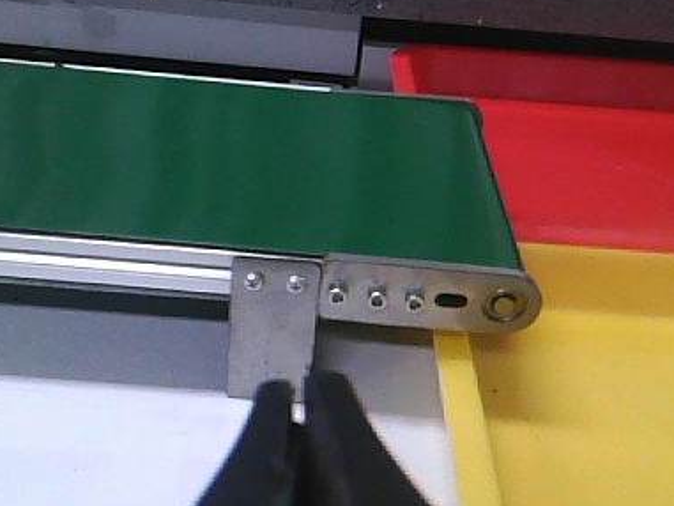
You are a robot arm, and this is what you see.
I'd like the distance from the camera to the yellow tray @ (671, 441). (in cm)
35.5 centimetres
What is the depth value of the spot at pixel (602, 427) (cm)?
35.7 centimetres
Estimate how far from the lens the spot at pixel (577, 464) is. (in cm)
33.9 centimetres
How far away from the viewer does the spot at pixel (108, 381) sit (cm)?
35.5 centimetres
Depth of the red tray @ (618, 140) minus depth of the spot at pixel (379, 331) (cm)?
18.5 centimetres
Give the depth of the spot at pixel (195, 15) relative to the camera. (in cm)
60.3 centimetres
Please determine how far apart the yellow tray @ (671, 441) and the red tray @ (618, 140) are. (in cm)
27.6 centimetres
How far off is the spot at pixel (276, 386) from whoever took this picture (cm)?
10.9 centimetres
